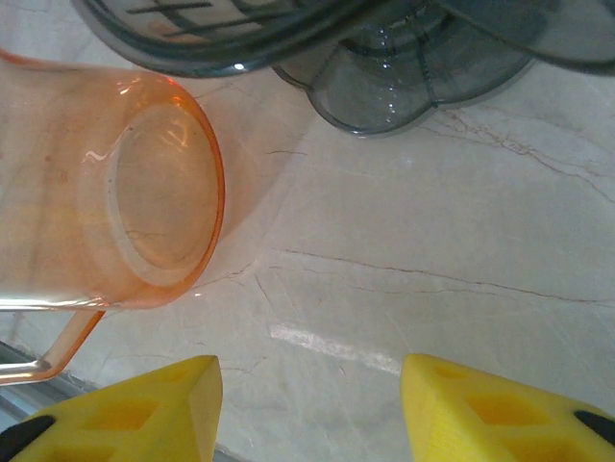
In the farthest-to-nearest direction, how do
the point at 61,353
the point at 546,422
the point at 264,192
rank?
1. the point at 61,353
2. the point at 264,192
3. the point at 546,422

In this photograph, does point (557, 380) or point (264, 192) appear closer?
point (557, 380)

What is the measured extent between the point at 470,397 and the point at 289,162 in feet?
0.33

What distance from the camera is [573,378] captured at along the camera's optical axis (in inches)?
4.01

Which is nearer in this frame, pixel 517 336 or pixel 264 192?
pixel 517 336

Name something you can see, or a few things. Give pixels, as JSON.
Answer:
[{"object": "orange cup", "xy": [106, 192]}]

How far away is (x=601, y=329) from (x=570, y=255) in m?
0.02

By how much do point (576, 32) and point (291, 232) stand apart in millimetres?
103

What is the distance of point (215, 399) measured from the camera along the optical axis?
0.09 m

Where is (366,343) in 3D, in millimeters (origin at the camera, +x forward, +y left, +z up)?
(131, -22, -39)

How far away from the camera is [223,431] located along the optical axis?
16.4 cm

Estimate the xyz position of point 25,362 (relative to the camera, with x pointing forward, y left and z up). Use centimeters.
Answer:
(25.6, 19.0, -8.9)

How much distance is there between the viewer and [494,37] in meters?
0.11

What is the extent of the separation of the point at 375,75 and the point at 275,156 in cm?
4.7

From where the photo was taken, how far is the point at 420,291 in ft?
0.40

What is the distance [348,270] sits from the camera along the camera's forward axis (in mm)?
134

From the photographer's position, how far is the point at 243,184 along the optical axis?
15.6 centimetres

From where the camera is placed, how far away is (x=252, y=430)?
0.16 metres
